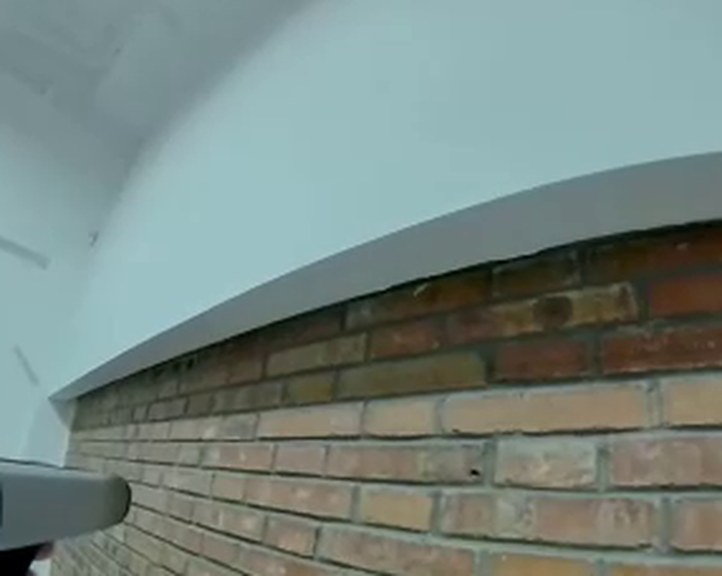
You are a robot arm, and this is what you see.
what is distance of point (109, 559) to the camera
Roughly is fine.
78 centimetres
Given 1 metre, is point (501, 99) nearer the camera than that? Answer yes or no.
Yes
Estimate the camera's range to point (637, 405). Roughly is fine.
31 centimetres
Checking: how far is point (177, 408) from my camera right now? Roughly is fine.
85 centimetres
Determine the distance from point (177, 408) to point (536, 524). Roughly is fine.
83 centimetres
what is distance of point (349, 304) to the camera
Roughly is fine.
63 centimetres
